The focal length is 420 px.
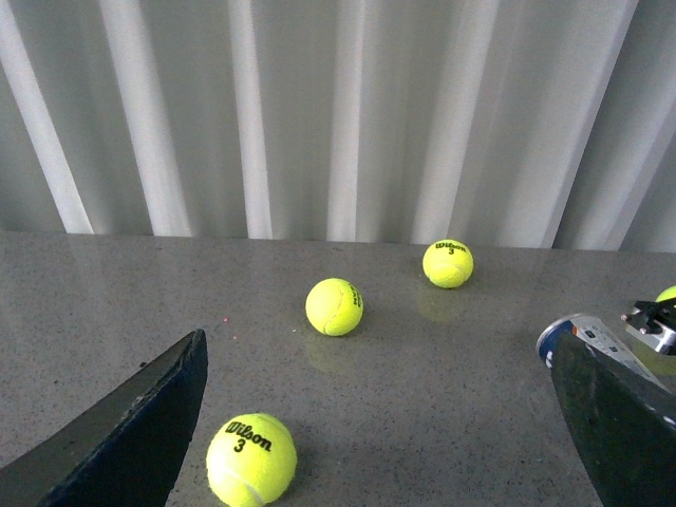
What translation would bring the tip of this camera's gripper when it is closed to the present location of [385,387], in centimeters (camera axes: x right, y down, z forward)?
(4.1, 11.3, 34.3)

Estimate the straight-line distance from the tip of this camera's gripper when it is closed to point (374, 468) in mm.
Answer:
308

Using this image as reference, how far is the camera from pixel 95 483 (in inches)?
2.42

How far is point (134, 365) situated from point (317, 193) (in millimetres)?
374

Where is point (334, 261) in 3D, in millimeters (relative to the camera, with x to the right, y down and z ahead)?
(-5, 3, 657)

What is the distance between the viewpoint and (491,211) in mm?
705

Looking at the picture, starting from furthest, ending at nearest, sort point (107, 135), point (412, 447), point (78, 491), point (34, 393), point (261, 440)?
point (107, 135)
point (34, 393)
point (412, 447)
point (261, 440)
point (78, 491)

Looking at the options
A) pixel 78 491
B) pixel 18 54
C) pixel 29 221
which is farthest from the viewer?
pixel 29 221

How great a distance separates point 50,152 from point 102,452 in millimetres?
699

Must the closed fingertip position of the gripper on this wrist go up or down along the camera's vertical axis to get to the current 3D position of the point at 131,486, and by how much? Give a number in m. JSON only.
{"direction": "down", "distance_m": 0.017}

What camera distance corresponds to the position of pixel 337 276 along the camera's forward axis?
62.2 cm

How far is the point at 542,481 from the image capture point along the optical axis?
36.2cm

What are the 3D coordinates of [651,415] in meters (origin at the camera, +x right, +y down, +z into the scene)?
(0.054, 0.027, 0.072)

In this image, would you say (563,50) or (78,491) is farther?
(563,50)

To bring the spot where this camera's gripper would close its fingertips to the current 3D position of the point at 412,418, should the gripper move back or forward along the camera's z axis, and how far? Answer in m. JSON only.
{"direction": "forward", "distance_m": 0.310}

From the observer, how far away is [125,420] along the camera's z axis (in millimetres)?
69

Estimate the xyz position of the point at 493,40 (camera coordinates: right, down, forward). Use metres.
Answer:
(0.205, -0.287, 0.548)

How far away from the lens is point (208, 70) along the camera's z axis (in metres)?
0.59

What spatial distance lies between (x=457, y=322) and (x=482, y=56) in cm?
35.3

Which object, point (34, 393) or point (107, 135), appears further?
point (107, 135)

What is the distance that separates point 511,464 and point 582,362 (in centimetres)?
34.4

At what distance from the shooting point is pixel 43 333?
19.23 inches

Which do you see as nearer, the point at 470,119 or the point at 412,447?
the point at 412,447

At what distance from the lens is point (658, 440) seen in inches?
2.80

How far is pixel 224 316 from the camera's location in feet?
1.74

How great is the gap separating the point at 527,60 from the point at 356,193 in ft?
0.99

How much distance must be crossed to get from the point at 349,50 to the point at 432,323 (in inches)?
14.79
